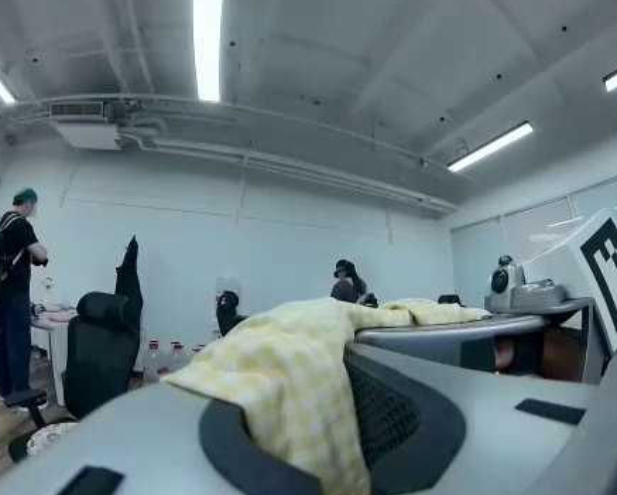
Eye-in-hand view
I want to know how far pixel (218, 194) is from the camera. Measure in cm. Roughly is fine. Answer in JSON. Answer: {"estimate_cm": 262}
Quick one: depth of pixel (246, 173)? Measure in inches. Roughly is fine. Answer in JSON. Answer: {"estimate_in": 110}
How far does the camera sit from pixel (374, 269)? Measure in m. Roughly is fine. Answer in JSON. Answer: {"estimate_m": 3.14}
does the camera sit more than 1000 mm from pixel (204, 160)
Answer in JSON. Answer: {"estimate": true}
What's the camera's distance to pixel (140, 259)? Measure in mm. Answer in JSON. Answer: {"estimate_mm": 2167}
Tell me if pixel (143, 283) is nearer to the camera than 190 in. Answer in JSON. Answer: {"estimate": true}
